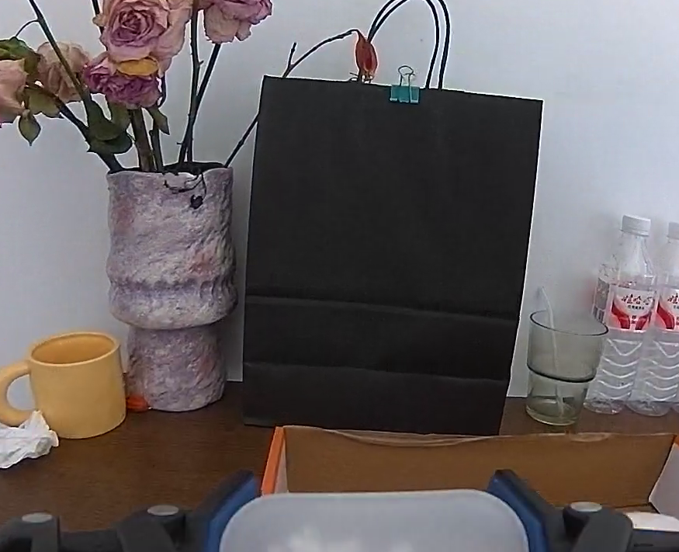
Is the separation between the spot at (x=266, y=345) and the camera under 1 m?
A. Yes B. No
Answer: A
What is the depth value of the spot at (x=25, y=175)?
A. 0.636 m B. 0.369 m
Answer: A
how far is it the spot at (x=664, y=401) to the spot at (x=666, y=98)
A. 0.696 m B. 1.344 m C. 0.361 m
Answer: C
